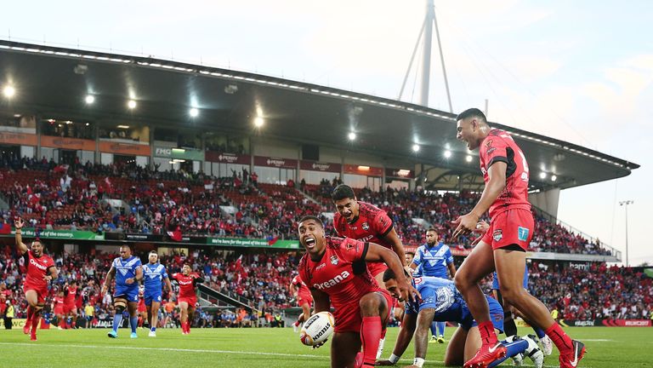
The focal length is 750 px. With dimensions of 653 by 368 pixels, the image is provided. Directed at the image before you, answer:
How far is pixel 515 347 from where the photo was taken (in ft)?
25.9

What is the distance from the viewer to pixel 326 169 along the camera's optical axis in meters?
61.1

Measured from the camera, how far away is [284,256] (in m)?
50.8

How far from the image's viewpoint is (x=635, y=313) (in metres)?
56.4

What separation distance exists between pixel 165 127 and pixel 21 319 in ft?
75.9

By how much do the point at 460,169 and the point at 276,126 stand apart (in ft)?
66.5

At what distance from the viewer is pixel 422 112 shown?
52062 millimetres

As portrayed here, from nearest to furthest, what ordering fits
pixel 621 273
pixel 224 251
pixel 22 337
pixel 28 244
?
pixel 22 337 → pixel 28 244 → pixel 224 251 → pixel 621 273

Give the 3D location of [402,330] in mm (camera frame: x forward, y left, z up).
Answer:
(10680, -1085, -2092)

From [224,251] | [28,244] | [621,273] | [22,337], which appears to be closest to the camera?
[22,337]

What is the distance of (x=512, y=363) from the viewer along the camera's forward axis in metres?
10.8

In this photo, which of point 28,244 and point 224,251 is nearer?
point 28,244

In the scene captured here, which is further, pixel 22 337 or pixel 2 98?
pixel 2 98

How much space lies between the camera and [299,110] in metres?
50.9

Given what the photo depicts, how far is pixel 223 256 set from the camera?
49750 mm

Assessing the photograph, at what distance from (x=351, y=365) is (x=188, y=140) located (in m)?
48.2

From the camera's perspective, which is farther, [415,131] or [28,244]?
[415,131]

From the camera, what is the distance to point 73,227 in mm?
41906

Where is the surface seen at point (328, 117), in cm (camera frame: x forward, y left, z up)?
(5278, -15, 464)

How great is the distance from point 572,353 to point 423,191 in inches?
2307

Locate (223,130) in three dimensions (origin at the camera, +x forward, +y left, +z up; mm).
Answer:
(55781, 7695, 3958)

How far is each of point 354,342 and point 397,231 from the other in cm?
4687

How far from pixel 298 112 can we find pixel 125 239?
1495cm
